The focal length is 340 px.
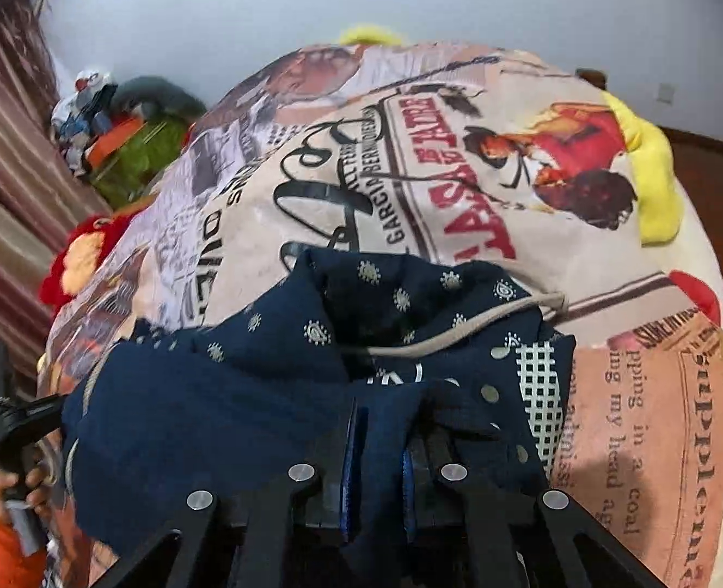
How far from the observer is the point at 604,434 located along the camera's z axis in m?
0.102

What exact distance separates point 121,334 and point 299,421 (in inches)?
14.82

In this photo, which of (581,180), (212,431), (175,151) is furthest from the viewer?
(175,151)

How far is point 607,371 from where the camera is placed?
0.116 m

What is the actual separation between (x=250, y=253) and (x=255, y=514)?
237mm

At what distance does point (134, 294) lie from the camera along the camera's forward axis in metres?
0.387

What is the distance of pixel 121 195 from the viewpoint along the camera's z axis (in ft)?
4.328

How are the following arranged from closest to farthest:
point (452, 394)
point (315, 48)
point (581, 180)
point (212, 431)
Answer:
point (452, 394) → point (212, 431) → point (581, 180) → point (315, 48)

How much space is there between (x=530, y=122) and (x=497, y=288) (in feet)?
0.723

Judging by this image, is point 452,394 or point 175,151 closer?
point 452,394

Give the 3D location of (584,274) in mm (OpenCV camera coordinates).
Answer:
(120, -13, 152)

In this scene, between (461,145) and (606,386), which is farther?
(461,145)

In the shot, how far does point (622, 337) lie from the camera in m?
0.120

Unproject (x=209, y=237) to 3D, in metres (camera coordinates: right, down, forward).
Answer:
(-0.150, -0.058, 0.306)

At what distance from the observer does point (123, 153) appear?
1.111 m

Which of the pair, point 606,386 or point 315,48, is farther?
point 315,48

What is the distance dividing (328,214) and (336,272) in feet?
0.314

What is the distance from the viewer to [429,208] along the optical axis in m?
0.201

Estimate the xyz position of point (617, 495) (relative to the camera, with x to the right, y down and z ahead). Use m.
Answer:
(0.101, 0.078, 0.085)

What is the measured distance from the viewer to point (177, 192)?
50.3 cm

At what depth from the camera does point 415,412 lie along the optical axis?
97 mm

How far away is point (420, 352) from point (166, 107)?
173.0 centimetres

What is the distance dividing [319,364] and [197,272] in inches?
9.32
